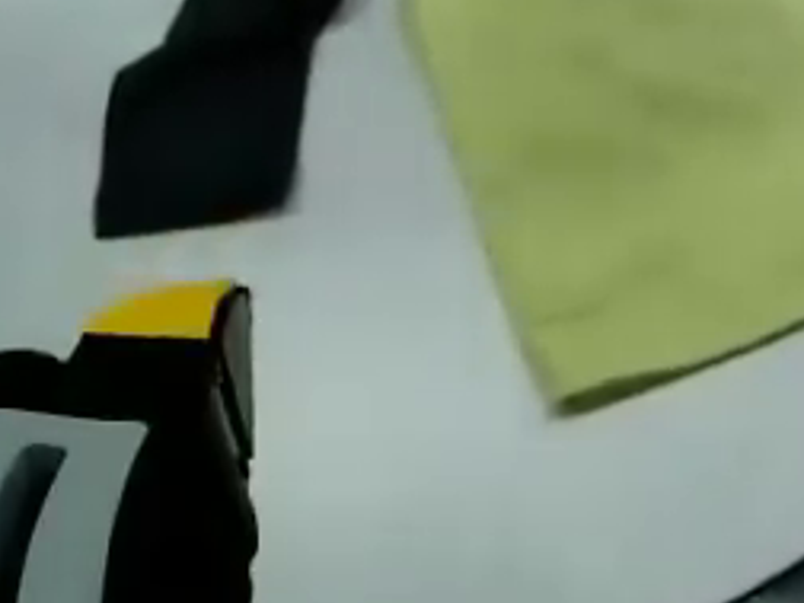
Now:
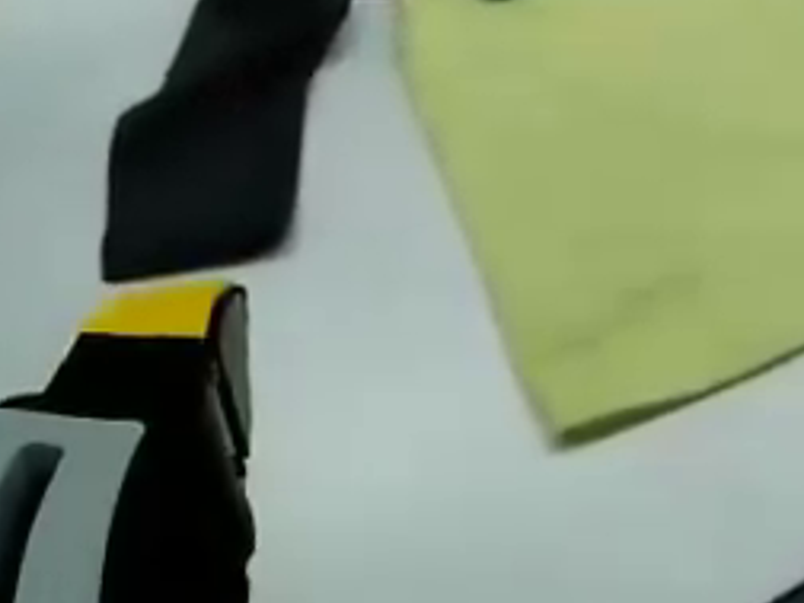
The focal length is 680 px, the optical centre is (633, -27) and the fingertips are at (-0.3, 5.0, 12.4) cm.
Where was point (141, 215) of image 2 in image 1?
[137, 173]
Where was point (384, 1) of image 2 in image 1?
out of view
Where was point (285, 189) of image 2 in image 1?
[287, 151]
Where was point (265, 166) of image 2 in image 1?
[266, 128]
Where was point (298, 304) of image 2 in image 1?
[300, 266]
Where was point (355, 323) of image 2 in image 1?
[357, 286]
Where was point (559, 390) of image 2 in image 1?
[560, 358]
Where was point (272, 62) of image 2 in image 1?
[276, 25]
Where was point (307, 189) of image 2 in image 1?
[310, 150]
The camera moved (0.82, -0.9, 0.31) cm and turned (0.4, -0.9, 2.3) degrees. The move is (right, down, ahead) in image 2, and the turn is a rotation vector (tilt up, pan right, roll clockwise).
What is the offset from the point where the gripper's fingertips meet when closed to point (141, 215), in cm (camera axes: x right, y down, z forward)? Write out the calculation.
In image 1: (137, 173)
Lens distortion: too large to triangulate
Depth ≈ 20.5 cm
Right of the camera ≈ -19.5 cm
Down from the camera ≈ 9.6 cm
From the fingertips = (right, down, depth) - fingertips = (-19.5, 9.6, 20.5) - (-0.3, 5.0, 12.4) = (-19.2, 4.6, 8.1) cm
Is that point where the fingertips would close? no
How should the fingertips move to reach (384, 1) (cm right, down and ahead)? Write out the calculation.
In image 1: out of view, so can't triangulate
Depth ≈ 33.9 cm
Right of the camera ≈ -13.0 cm
Down from the camera ≈ 1.5 cm
From the fingertips = (right, down, depth) - fingertips = (-13.0, 1.5, 33.9) - (-0.3, 5.0, 12.4) = (-12.7, -3.5, 21.5) cm
Is that point where the fingertips would close? no
